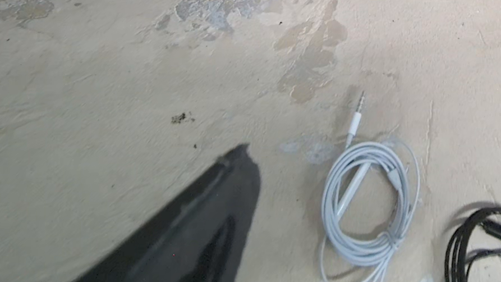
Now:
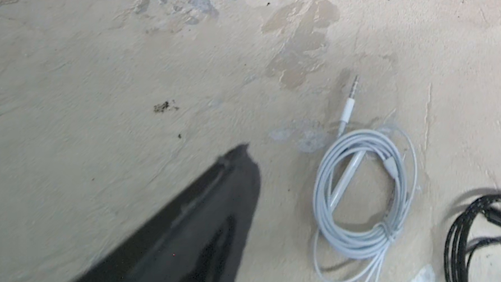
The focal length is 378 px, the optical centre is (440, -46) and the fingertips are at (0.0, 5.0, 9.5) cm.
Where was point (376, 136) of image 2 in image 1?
[381, 149]
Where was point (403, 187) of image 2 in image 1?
[406, 198]
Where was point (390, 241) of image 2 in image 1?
[393, 249]
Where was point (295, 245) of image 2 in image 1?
[303, 253]
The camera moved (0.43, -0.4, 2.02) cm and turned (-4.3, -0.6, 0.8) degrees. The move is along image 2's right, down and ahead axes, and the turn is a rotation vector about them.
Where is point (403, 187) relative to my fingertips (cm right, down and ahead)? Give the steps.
In image 1: (406, 198)
Lens distortion: small
Without the rotation = (406, 198) rotated by (4.3, 0.6, -0.8) degrees = (414, 160)
Shift in y = 160 - 187 = -27 px
Pixels from centre = 160 - (-46) = 206 px
Depth = (focal length * move down - pixels from centre * move ahead) / shift = (378 * (-0.4) - 206 * 2.02) / (-27) = (-151.2 - 416.12) / (-27) = -567.32 / (-27) = 21.0 cm
Right of the camera ~ -2.1 cm
Down from the camera ~ 12.1 cm
Offset = (right, down, depth) - fingertips = (-2.1, 12.1, 21.0) - (0.0, 5.0, 9.5) = (-2.1, 7.1, 11.5) cm
Between the fingers? no
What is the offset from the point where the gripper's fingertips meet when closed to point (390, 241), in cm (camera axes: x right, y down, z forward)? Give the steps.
In image 1: (393, 249)
Lens distortion: small
Without the rotation = (393, 249) rotated by (4.3, 0.6, -0.8) degrees = (403, 206)
Shift in y = 206 - 241 = -35 px
Pixels from centre = 206 - (-46) = 252 px
Depth = (focal length * move down - pixels from centre * move ahead) / shift = (378 * (-0.4) - 252 * 2.02) / (-35) = (-151.2 - 509.04) / (-35) = -660.24 / (-35) = 18.9 cm
Right of the camera ~ -2.5 cm
Down from the camera ~ 13.5 cm
Offset = (right, down, depth) - fingertips = (-2.5, 13.5, 18.9) - (0.0, 5.0, 9.5) = (-2.5, 8.5, 9.4) cm
Between the fingers? no
